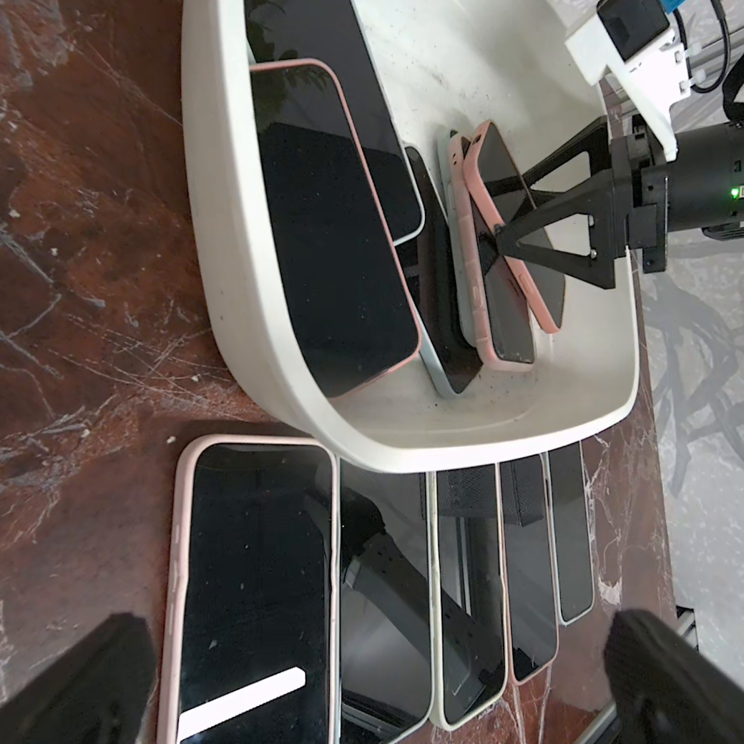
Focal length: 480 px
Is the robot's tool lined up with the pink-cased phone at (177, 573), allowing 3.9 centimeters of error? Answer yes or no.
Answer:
No
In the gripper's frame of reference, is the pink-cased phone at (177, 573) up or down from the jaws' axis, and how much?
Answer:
Down: 0.059 meters
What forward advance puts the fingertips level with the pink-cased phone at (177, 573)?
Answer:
0.066 meters
